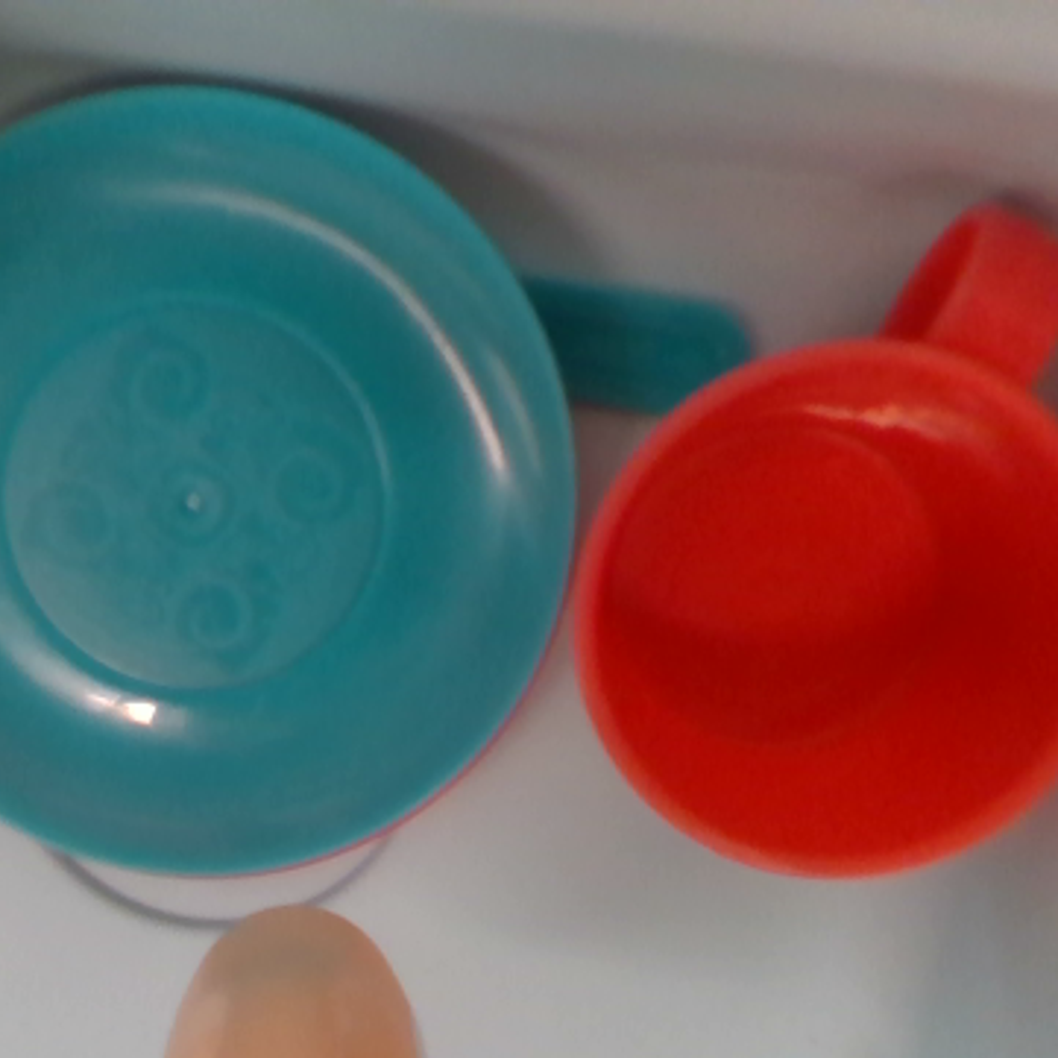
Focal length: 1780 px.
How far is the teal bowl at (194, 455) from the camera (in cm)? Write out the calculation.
Physical size ≈ 13.1 cm
Edge pixels: (189, 89), (189, 871)
Size in the image = 871 − 89 = 782 px
Distance = focal length × physical size / size in the image = 1780 × 13.1 / 782 = 29.8 cm
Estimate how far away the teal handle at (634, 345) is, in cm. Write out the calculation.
Physical size ≈ 2.0 cm
Edge pixels: (626, 411), (642, 292)
Size in the image = √((642 − 626)² + (411 − 292)²) = 120 px
Distance = focal length × physical size / size in the image = 1780 × 2.0 / 120 = 29.7 cm
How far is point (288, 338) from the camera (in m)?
0.30
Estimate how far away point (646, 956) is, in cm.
34.6
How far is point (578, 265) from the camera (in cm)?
30.7
